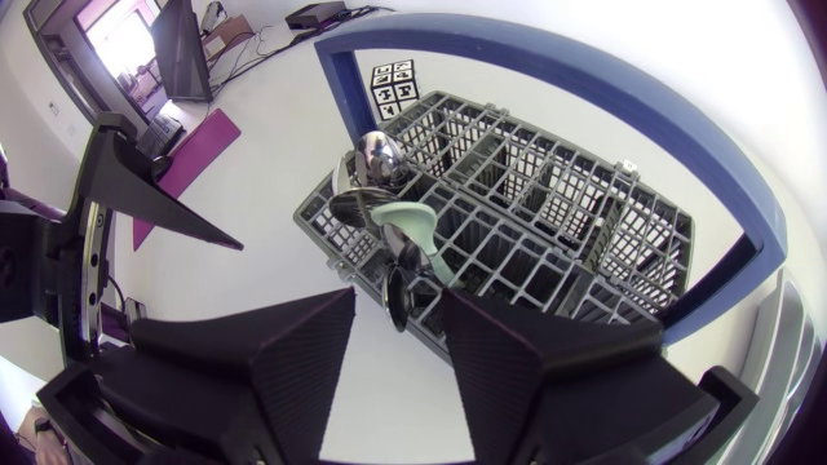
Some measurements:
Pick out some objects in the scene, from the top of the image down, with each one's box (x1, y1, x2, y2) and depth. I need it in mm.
- cardboard box: [202, 16, 253, 61]; 1464 mm
- black and white cube: [371, 59, 420, 120]; 354 mm
- purple mat: [133, 108, 240, 251]; 544 mm
- metal spoon: [355, 130, 408, 191]; 159 mm

